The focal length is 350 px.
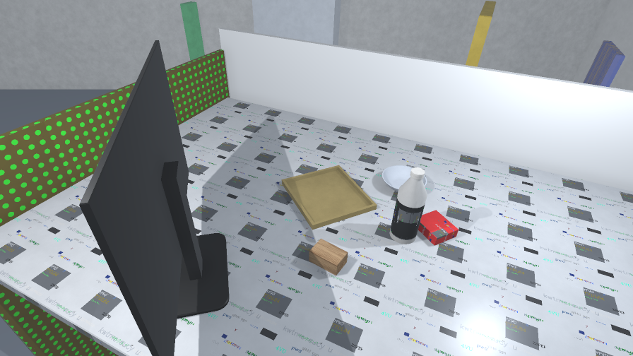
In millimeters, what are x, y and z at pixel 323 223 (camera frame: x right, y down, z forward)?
(18, 119, 908)

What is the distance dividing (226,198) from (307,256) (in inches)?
12.47

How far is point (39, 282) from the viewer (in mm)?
750

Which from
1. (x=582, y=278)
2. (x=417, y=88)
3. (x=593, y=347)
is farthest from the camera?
(x=417, y=88)

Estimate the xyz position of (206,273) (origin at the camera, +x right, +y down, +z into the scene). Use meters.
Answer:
(-0.243, 0.210, 0.769)

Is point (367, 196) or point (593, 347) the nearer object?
point (593, 347)

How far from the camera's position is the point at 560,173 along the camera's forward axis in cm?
116.2

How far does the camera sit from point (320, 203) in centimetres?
98.7

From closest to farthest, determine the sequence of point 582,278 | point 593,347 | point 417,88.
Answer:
point 593,347
point 582,278
point 417,88

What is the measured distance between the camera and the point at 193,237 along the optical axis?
704 mm

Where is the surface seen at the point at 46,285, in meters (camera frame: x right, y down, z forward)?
(-0.579, 0.229, 0.744)

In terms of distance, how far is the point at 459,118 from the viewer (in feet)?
3.967

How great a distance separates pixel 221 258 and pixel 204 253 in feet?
0.151

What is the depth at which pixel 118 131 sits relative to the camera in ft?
1.366

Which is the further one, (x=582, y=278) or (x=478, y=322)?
(x=582, y=278)

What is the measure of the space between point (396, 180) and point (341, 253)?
38.8 cm

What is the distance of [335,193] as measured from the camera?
102.6 cm

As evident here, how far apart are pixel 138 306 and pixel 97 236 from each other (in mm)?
119

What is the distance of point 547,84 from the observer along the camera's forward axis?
1.046 meters

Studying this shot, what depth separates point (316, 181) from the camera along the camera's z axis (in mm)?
1072

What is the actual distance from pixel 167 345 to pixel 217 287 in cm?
23.1

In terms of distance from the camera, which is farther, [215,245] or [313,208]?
[313,208]

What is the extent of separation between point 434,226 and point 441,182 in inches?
9.72
